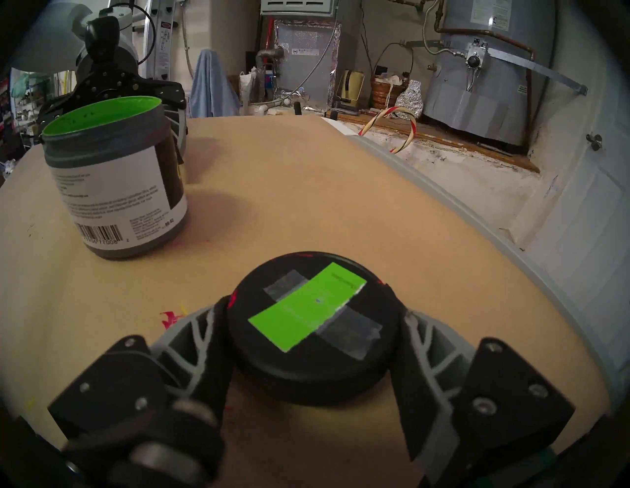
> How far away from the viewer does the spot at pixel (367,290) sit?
10.1 cm
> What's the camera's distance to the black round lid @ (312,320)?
8.9 cm
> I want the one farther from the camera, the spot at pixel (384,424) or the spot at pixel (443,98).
the spot at pixel (443,98)
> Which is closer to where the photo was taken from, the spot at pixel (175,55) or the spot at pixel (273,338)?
the spot at pixel (273,338)
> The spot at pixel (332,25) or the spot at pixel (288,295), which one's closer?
the spot at pixel (288,295)
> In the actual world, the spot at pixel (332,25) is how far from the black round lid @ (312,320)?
142.0 cm
